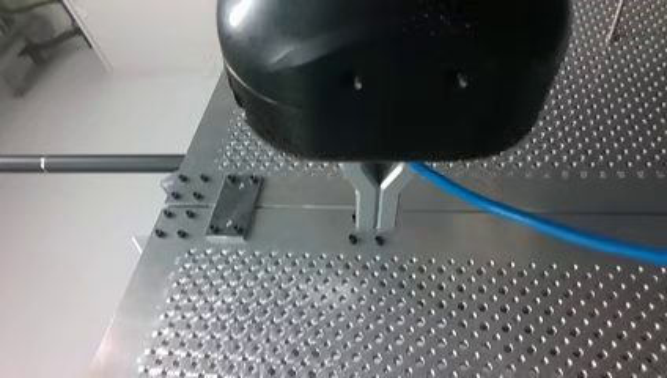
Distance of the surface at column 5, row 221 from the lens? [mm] 1580 mm.
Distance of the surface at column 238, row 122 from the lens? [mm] 698 mm.
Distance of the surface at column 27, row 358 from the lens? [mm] 1256 mm.
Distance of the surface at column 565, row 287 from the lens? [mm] 471 mm.
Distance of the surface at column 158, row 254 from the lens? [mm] 570 mm.
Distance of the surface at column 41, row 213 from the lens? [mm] 1579 mm.
